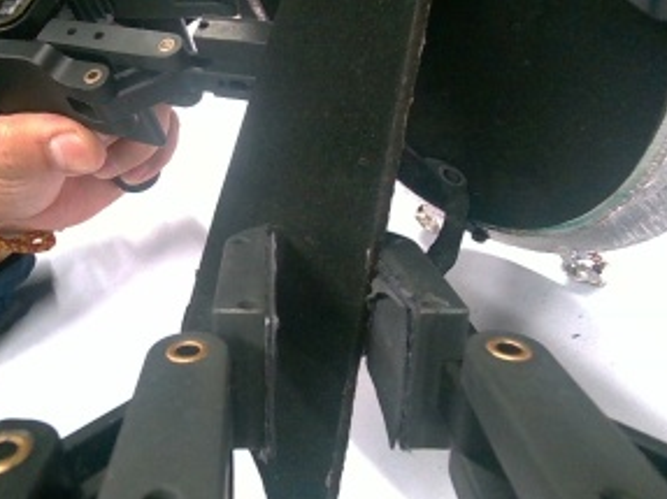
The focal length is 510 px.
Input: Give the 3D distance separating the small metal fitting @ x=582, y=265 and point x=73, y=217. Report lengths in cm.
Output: 22.8
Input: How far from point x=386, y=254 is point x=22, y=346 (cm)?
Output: 26.2
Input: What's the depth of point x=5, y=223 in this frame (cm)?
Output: 23.3
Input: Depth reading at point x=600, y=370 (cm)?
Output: 15.0
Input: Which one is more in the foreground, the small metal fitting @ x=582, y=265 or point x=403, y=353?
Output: point x=403, y=353
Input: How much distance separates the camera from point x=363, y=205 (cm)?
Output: 8.7
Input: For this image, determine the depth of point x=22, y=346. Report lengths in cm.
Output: 26.7
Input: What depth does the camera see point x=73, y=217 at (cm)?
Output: 24.8
